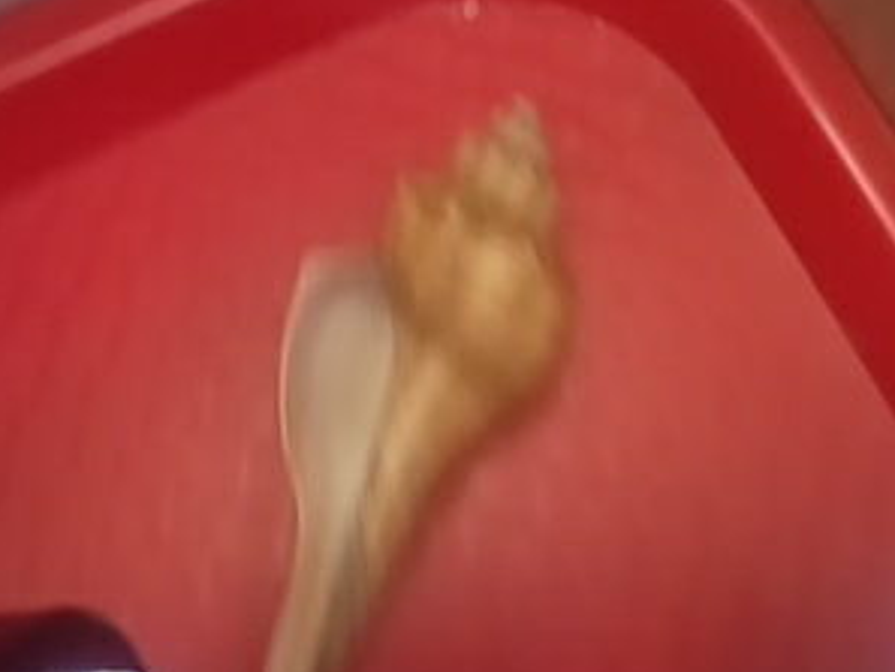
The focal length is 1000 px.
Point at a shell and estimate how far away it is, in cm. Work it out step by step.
Location: (417, 348)
Edge pixels: (285, 340), (460, 463)
Span in pixels = √((460 - 285)² + (463 - 340)²) = 214 px
Actual span ≈ 2.7 cm
Depth = focal length × actual span / span in pixels = 1000 × 2.7 / 214 = 12.6 cm
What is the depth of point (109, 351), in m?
0.139
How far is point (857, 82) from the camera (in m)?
0.145
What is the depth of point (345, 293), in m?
0.126
